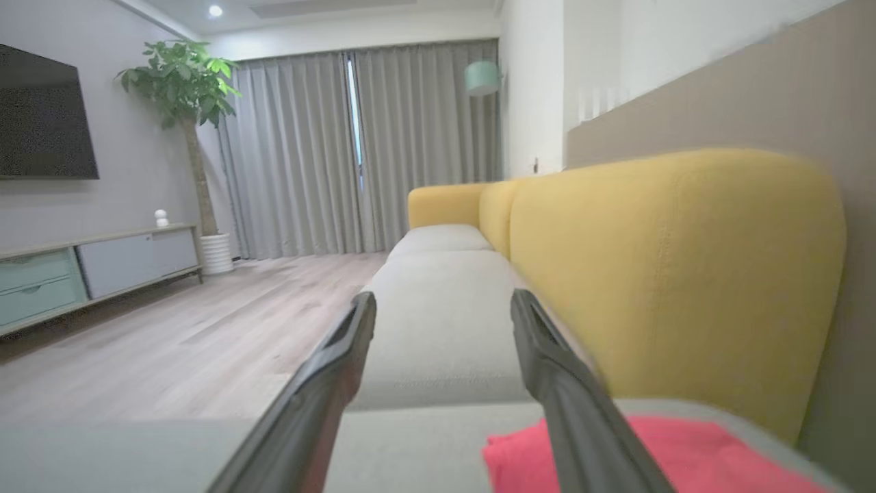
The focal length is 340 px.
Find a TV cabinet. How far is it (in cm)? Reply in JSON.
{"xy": [89, 274], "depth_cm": 180.9}
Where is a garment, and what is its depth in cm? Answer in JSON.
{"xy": [685, 454], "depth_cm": 23.7}
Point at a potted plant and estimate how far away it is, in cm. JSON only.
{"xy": [186, 89], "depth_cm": 259.0}
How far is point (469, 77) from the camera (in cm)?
286.1
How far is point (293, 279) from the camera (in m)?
2.712
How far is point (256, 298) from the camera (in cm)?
225.9
